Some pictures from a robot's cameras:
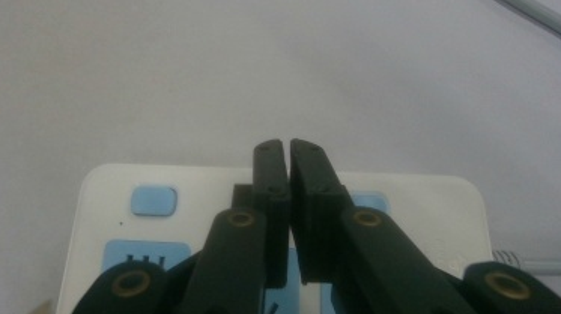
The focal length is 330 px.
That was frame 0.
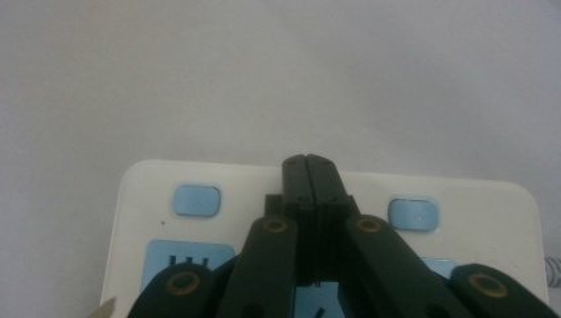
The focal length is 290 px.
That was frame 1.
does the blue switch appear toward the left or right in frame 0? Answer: left
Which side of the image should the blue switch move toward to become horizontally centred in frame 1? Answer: left
